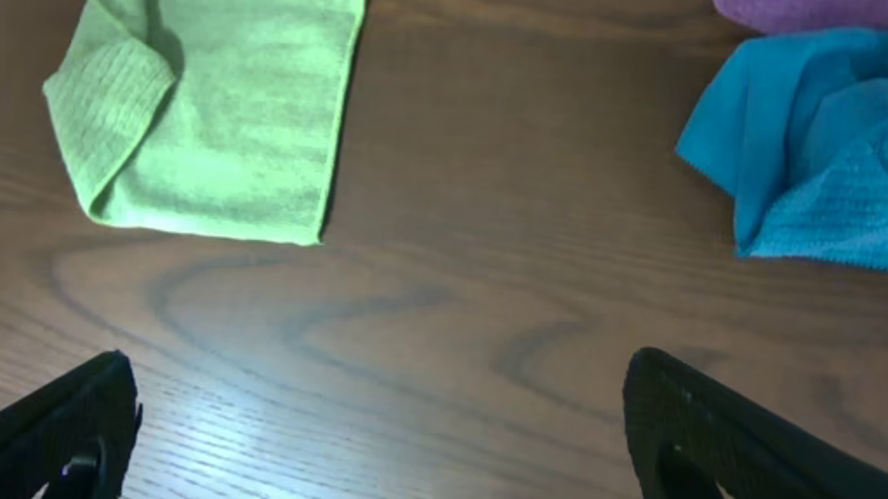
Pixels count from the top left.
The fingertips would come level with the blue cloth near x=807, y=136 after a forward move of 21 cm.
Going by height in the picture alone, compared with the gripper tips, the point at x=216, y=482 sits lower.
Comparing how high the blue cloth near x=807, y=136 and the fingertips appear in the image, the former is higher.
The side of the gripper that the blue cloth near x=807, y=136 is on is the right.
